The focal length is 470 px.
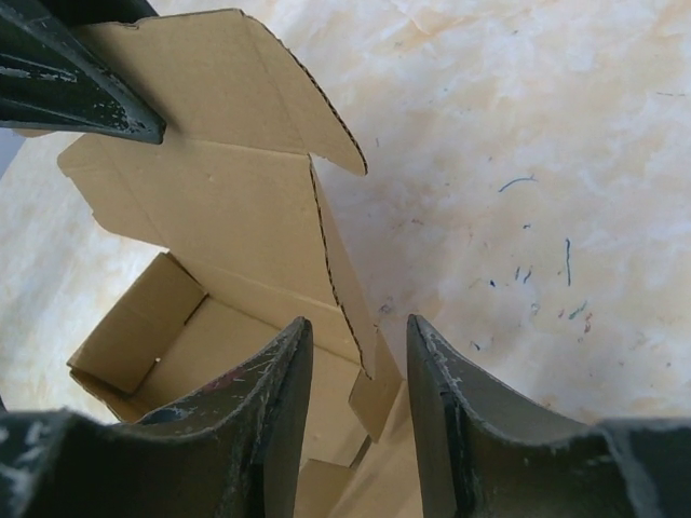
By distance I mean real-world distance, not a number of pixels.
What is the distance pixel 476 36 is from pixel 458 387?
0.28 meters

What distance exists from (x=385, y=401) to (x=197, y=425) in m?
0.18

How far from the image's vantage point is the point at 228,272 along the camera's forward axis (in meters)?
0.28

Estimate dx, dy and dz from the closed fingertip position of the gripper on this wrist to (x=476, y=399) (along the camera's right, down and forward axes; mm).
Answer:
(19, 4, -67)

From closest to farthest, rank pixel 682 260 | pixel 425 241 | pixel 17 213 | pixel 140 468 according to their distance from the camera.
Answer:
pixel 140 468 < pixel 682 260 < pixel 425 241 < pixel 17 213

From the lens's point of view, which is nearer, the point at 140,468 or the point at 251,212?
the point at 140,468

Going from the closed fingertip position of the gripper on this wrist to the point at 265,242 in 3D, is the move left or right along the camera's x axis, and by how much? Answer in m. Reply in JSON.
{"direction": "left", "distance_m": 0.043}

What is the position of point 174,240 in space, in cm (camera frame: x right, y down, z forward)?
(-10.5, -1.2, 29.4)

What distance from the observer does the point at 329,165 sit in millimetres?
335

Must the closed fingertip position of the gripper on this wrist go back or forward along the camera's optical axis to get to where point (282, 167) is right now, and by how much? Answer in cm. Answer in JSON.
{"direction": "forward", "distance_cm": 3.3}

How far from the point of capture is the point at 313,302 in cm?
24.3

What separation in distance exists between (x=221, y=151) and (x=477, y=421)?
16.1cm

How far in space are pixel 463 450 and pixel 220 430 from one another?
34 mm

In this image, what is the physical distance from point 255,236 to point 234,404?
15.7 cm

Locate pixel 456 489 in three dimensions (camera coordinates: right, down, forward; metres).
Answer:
(0.016, 0.033, 0.065)

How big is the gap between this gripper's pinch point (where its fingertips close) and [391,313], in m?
0.12

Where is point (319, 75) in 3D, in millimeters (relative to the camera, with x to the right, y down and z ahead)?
(-21, -148, 377)

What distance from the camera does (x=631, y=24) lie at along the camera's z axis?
0.25 metres

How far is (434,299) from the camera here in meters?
0.26

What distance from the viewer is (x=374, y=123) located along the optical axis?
326mm

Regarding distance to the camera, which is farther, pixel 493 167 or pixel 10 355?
pixel 10 355

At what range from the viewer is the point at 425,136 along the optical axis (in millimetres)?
298

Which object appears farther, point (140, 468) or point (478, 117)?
point (478, 117)

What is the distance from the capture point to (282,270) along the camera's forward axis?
237mm

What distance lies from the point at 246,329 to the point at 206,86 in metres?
0.19

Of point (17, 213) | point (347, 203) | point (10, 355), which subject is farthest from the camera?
point (17, 213)

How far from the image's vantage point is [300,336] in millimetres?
125
